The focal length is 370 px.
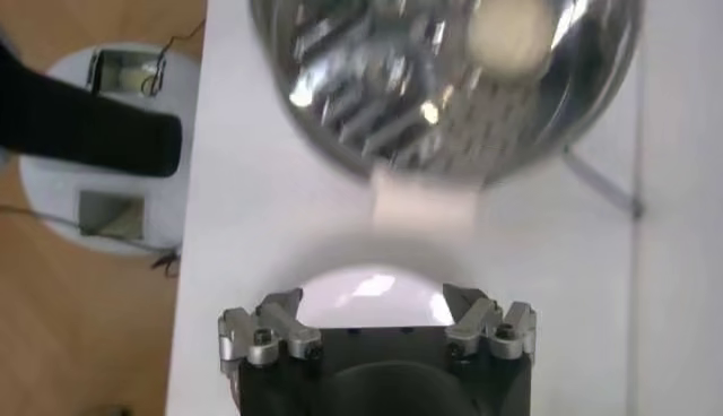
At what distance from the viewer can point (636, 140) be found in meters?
0.509

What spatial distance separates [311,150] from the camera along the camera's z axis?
19.34 inches

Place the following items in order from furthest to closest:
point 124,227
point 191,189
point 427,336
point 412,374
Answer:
1. point 124,227
2. point 191,189
3. point 427,336
4. point 412,374

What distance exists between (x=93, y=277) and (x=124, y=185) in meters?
0.436

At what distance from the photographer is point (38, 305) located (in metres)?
1.180

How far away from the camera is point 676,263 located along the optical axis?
50.0 cm

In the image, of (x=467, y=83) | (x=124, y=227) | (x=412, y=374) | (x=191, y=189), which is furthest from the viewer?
(x=124, y=227)

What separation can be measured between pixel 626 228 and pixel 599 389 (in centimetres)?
21.7

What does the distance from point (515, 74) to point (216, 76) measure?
0.373m

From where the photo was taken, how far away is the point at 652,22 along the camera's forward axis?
1.697 feet

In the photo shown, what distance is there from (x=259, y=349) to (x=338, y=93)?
25.8 centimetres

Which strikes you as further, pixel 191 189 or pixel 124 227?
pixel 124 227

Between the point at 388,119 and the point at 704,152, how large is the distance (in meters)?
0.479

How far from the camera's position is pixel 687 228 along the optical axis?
503 millimetres

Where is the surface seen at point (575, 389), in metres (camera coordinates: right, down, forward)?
(0.279, 0.230, 0.486)

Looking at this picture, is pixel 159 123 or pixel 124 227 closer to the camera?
pixel 159 123

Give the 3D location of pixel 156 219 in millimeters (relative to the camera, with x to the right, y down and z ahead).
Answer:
(-548, 14, 977)

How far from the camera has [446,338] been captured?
6.26 inches

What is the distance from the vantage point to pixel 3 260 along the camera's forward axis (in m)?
1.183

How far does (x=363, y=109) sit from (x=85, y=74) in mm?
1044

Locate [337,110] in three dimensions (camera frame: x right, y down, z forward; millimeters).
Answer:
(-25, -95, 341)

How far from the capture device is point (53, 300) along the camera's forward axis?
1.183m

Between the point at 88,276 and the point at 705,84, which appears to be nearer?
the point at 705,84
